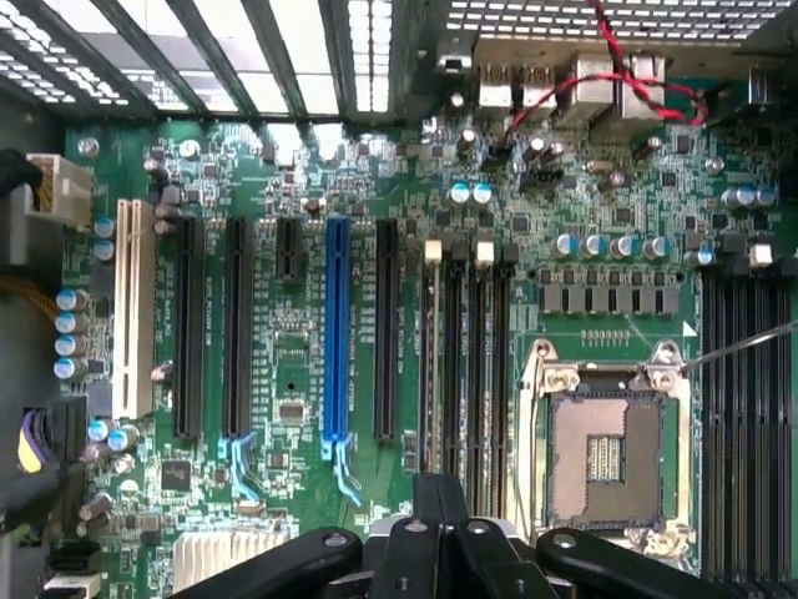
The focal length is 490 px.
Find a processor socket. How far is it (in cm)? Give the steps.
Location: (607, 456)
Edges: (518, 445), (693, 447)
Apparent size = sqrt((693 - 518)^2 + (447 - 445)^2) = 175 px
Actual size: about 7.9 cm
Depth = focal length * actual size / apparent size = 490 * 7.9 / 175 = 22.1 cm
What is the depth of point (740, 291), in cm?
21.4
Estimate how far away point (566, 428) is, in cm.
21.2
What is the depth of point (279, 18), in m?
0.140
